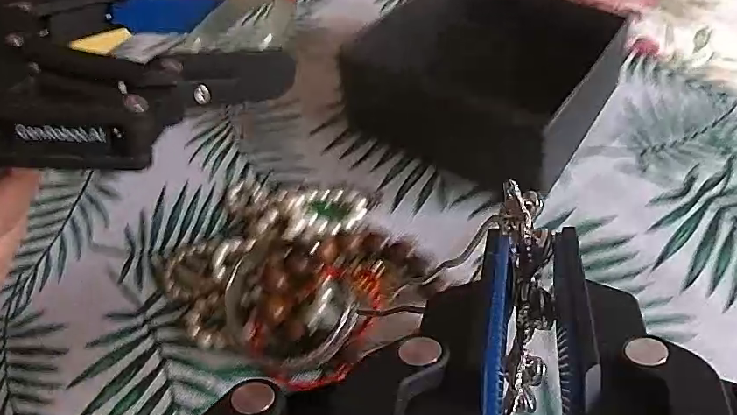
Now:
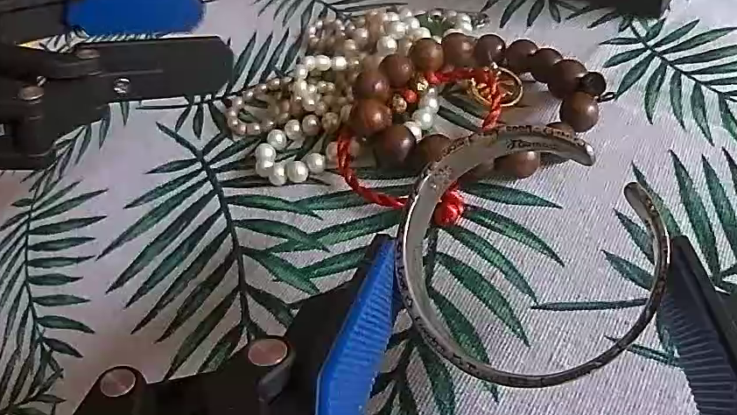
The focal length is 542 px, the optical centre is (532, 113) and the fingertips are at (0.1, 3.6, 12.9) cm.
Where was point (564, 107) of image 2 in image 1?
[427, 309]
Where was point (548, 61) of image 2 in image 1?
[420, 269]
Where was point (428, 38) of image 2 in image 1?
[324, 235]
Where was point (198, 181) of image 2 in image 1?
[142, 334]
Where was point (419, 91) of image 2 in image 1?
[314, 285]
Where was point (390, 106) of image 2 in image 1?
[290, 298]
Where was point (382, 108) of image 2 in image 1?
[283, 302]
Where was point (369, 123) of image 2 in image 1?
[272, 317]
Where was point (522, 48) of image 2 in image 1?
[400, 250]
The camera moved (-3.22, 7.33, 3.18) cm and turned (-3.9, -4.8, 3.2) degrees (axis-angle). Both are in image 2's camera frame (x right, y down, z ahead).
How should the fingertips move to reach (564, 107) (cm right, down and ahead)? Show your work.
In image 1: (427, 309)
Lens distortion: too large to triangulate
Depth ≈ 18.5 cm
Right of the camera = (x - centre x) * depth / focal length = (564 - 532) * 18.5 / 542 = 1.1 cm
Down from the camera = (y - centre y) * depth / focal length = (107 - 113) * 18.5 / 542 = -0.2 cm
From the fingertips = (right, down, depth) - fingertips = (1.1, -0.2, 18.5) - (0.1, 3.6, 12.9) = (1.0, -3.8, 5.6) cm
Between the fingers? no
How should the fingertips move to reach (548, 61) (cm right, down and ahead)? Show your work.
In image 1: (420, 269)
Lens distortion: small
Without the rotation = (420, 269) rotated by (3.9, 4.8, -3.2) degrees = (476, 233)
Shift in y = 233 - 61 = 172 px
Pixels from centre = 233 - 113 = 120 px
Depth = (focal length * move down - pixels from centre * move ahead) / shift = (542 * 7.33 - 120 * 3.18) / 172 = (3972.86 - 381.6) / 172 = 3591.26 / 172 = 20.9 cm
Right of the camera = (x - centre x) * depth / focal length = (548 - 532) * 20.9 / 542 = 0.6 cm
Down from the camera = (y - centre y) * depth / focal length = (61 - 113) * 20.9 / 542 = -2.0 cm
From the fingertips = (right, down, depth) - fingertips = (0.6, -2.0, 20.9) - (0.1, 3.6, 12.9) = (0.5, -5.6, 8.0) cm
Between the fingers? no
